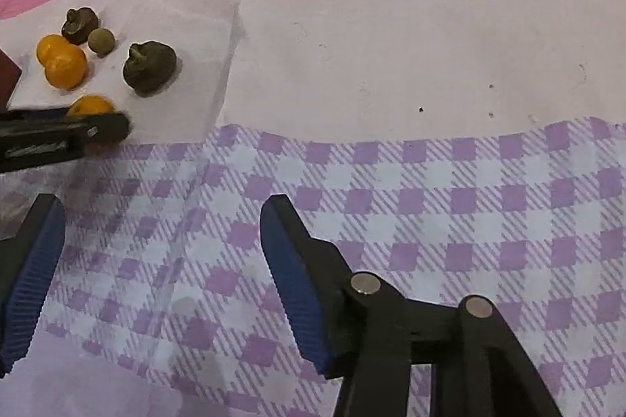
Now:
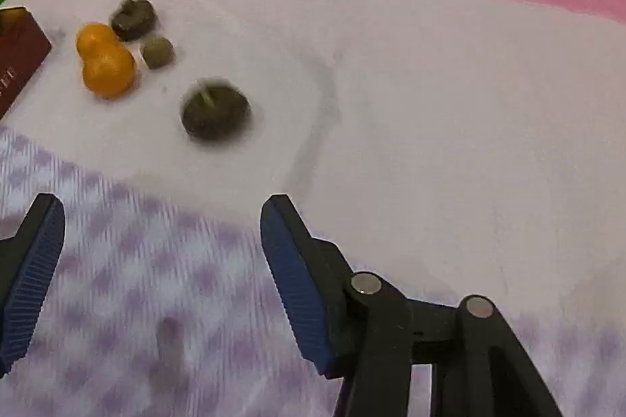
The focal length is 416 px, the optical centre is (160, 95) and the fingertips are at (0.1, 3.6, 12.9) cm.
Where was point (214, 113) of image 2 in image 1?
[146, 62]
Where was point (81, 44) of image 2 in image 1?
[40, 54]
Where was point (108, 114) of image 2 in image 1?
[71, 99]
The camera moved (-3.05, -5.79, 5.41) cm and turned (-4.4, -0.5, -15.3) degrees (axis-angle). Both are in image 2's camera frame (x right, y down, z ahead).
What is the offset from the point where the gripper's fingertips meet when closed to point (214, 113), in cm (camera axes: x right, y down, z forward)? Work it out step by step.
Match in image 1: (146, 62)
Lens distortion: small
With the camera's turn undone = (146, 62) rotated by (4.4, 0.5, 15.3) degrees = (163, 28)
Disparity in y = 28 - 113 = -85 px
Pixels from centre = 28 - 95 = -67 px
Depth = (focal length * move down - pixels from centre * move ahead) / disparity = (416 * (-5.79) - (-67) * 5.41) / (-85) = (-2408.64 - (-362.47)) / (-85) = -2046.17 / (-85) = 24.1 cm
Right of the camera = (x - centre x) * depth / focal length = (214 - 160) * 24.1 / 416 = 3.1 cm
Down from the camera = (y - centre y) * depth / focal length = (113 - 95) * 24.1 / 416 = 1.0 cm
From the fingertips = (right, down, depth) - fingertips = (3.1, 1.0, 24.1) - (0.1, 3.6, 12.9) = (3.0, -2.6, 11.2) cm
Between the fingers? no
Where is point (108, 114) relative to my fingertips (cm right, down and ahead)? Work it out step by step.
Match in image 1: (71, 99)
Lens distortion: small
With the camera's turn undone = (71, 99) rotated by (4.4, 0.5, 15.3) degrees = (81, 44)
Disparity in y = 44 - 114 = -70 px
Pixels from centre = 44 - 95 = -51 px
Depth = (focal length * move down - pixels from centre * move ahead) / disparity = (416 * (-5.79) - (-51) * 5.41) / (-70) = (-2408.64 - (-275.91)) / (-70) = -2132.73 / (-70) = 30.5 cm
Right of the camera = (x - centre x) * depth / focal length = (108 - 160) * 30.5 / 416 = -3.8 cm
Down from the camera = (y - centre y) * depth / focal length = (114 - 95) * 30.5 / 416 = 1.4 cm
From the fingertips = (right, down, depth) - fingertips = (-3.8, 1.4, 30.5) - (0.1, 3.6, 12.9) = (-3.9, -2.2, 17.6) cm
Between the fingers? no
